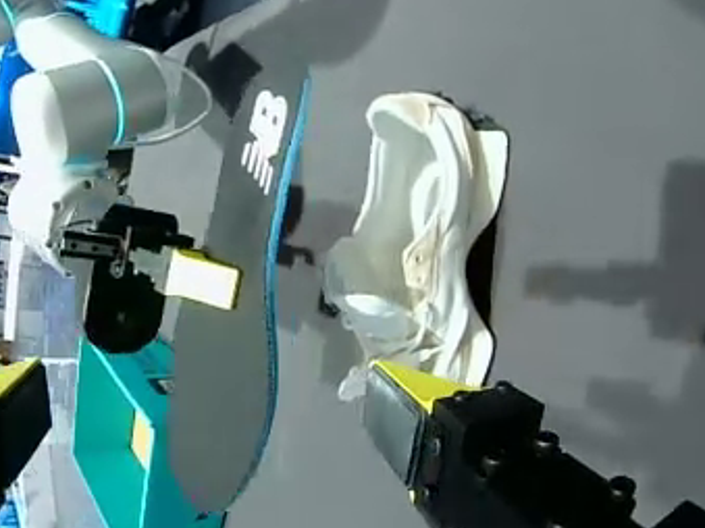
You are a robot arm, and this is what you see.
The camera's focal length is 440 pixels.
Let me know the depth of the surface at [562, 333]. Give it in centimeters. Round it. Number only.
32
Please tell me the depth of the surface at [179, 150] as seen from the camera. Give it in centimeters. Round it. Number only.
76
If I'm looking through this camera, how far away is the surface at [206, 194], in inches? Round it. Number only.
27
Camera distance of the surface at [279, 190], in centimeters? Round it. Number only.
21
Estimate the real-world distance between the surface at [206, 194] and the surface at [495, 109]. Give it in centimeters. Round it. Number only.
49
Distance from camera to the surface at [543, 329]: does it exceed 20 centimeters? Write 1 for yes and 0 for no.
1
